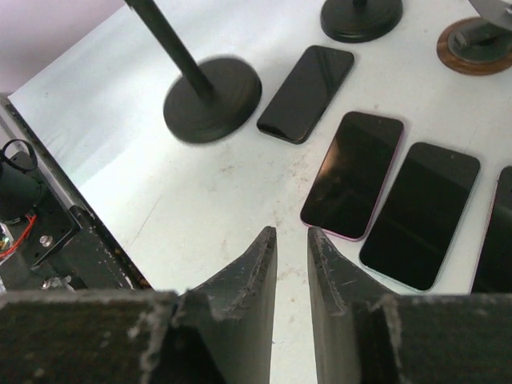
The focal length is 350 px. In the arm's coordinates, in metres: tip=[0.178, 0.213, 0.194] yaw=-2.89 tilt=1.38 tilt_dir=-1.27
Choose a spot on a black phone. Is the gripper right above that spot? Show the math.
Black phone: pixel (345, 192)
Going straight down, the gripper lands at: (344, 307)
Error right in the picture: about 0.009 m
Error up in the picture: about 0.113 m
Picture right, in the arm's axes = (cos(yaw), sin(yaw)) = (cos(-2.89), sin(-2.89)) = (-0.969, -0.249)
Picture up, in the arm's axes = (-sin(yaw), cos(yaw)) = (0.249, -0.969)
Move = error right * picture right + error up * picture up = 0.009 * (-0.969, -0.249) + 0.113 * (0.249, -0.969) = (0.019, -0.112) m
Target = tip + move = (0.178, 0.213) + (0.019, -0.112) = (0.197, 0.101) m
Length of the move = sqrt(0.019^2 + (-0.112)^2) = 0.114 m
Lined up (within 0.02 m)? 0.114 >= 0.02, so no
